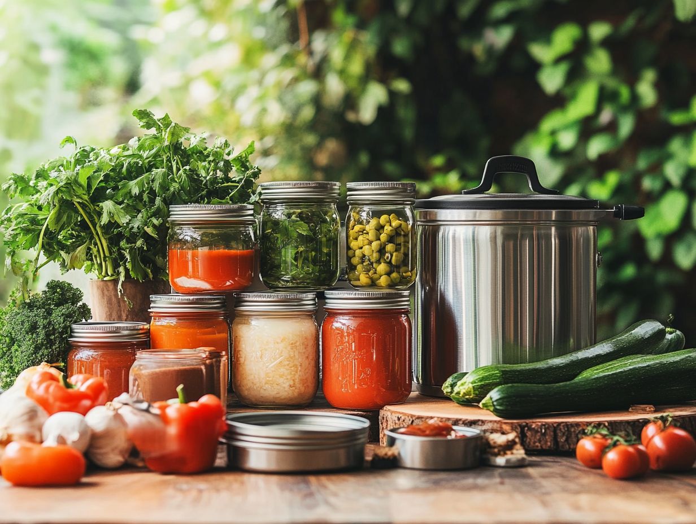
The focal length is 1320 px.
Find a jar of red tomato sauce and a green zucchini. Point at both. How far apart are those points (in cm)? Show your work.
Jar of red tomato sauce: at (366, 348), depth: about 136.5 cm
Green zucchini: at (563, 364), depth: about 137.9 cm
Gap across the image: about 20.7 cm
Depth gap = 137.9 - 136.5 = 1.4 cm
Straight-line distance = sqrt(gap across the image^2 + depth gap^2) = sqrt(20.7^2 + 1.4^2) = 20.7 cm
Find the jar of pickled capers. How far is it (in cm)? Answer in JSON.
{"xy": [381, 234], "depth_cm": 140.8}
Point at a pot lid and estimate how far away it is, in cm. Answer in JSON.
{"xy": [508, 198], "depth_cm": 141.0}
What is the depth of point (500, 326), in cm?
141.5
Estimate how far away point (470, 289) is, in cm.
142.4
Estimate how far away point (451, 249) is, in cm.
143.5
